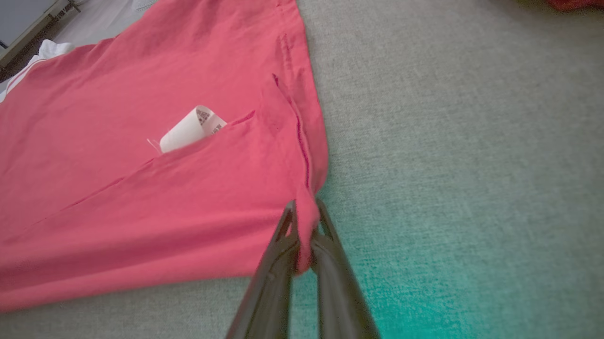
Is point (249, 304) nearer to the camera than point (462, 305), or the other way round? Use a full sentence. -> Of point (249, 304) and point (462, 305), the one nearer the lens is point (249, 304).
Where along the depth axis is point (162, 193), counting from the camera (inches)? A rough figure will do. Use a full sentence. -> Measured from the camera, point (162, 193) is 5 inches away.
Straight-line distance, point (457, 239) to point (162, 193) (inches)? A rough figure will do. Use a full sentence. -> The distance separating point (457, 239) and point (162, 193) is roughly 6 inches.
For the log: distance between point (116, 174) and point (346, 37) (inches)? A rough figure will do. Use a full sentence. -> The actual distance between point (116, 174) and point (346, 37) is close to 7 inches.
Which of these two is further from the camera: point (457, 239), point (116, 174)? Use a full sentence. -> As for point (457, 239) and point (116, 174), the farther away is point (116, 174).
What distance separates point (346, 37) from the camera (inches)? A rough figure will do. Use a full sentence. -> The estimated depth of point (346, 37) from the camera is 6 inches.
